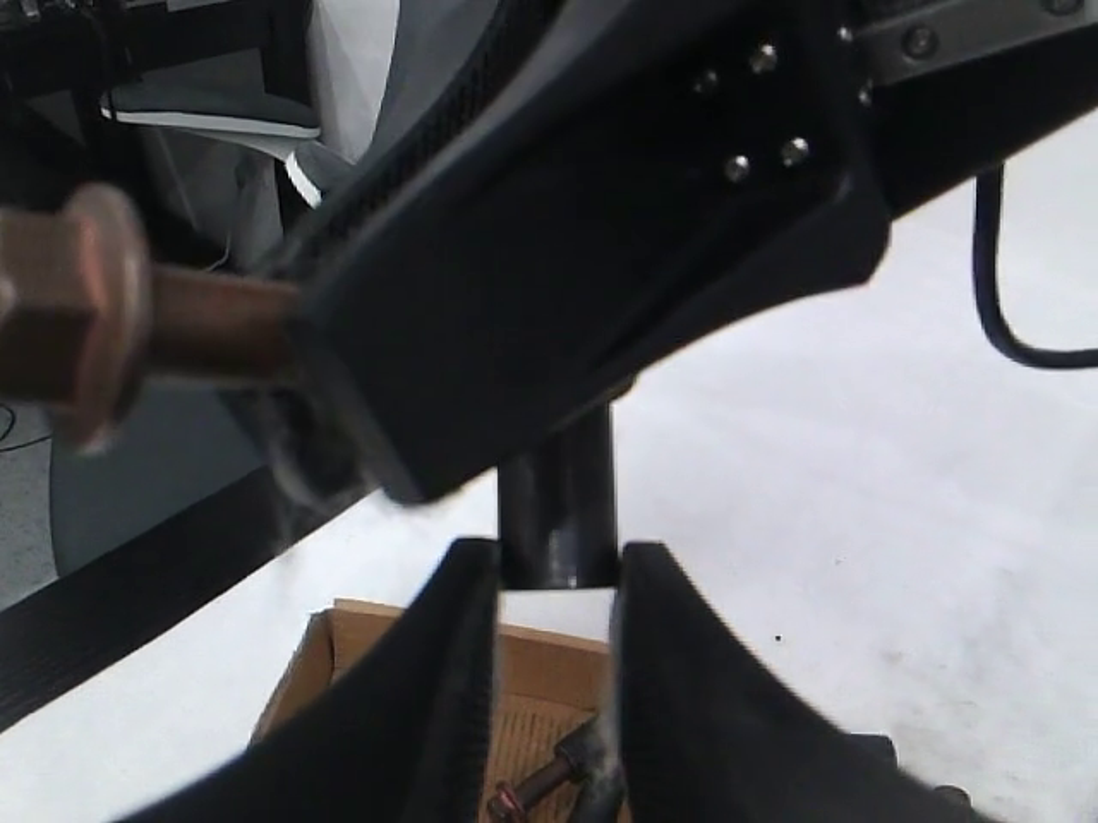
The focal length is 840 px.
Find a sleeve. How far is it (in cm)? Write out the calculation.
Pixel: (553, 489)
Endpoints: (498, 500), (613, 495)
Size in pixels = sqrt((613 - 498)**2 + (500 - 495)**2) = 115 px
True size ~ 1.6 cm
Depth = focal length * true size / size in pixels = 840 * 1.6 / 115 = 11.7 cm
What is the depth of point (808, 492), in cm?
49.2
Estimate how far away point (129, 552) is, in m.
0.43
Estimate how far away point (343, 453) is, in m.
0.08
